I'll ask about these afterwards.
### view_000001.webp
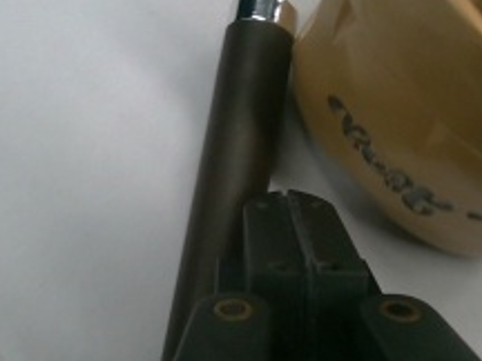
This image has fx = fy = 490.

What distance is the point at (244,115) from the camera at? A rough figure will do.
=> about 5 inches
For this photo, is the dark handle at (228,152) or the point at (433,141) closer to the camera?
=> the point at (433,141)
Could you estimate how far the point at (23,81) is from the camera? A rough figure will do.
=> about 6 inches
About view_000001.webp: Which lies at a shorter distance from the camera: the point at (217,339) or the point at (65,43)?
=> the point at (217,339)
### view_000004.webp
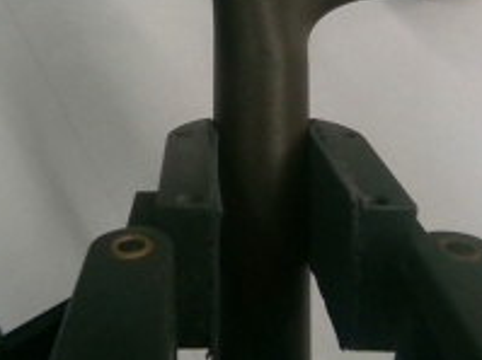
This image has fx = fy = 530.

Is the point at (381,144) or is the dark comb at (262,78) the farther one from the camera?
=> the point at (381,144)
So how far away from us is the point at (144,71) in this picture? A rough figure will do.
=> about 9 inches
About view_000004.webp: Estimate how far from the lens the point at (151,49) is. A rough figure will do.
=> about 9 inches
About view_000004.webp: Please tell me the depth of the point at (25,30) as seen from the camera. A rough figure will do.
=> about 9 inches
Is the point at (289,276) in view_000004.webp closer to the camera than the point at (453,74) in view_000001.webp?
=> no
